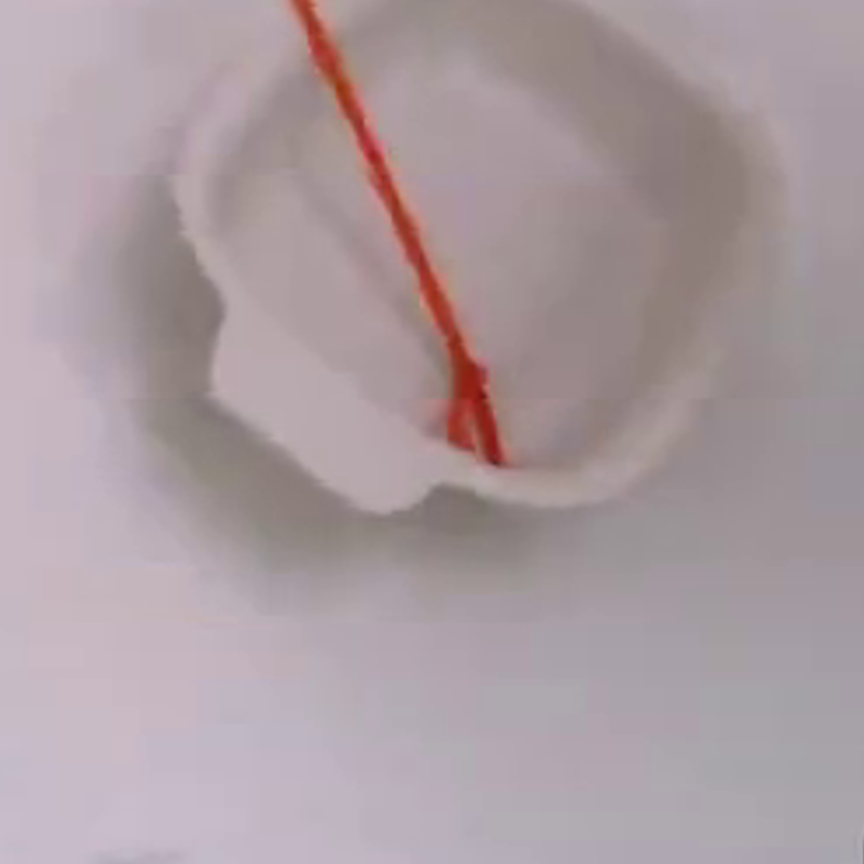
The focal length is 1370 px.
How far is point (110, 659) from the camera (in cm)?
30.5
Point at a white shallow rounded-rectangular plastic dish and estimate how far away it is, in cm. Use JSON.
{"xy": [596, 201], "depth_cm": 44.3}
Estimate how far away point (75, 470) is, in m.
0.328
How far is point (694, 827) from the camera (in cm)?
33.0
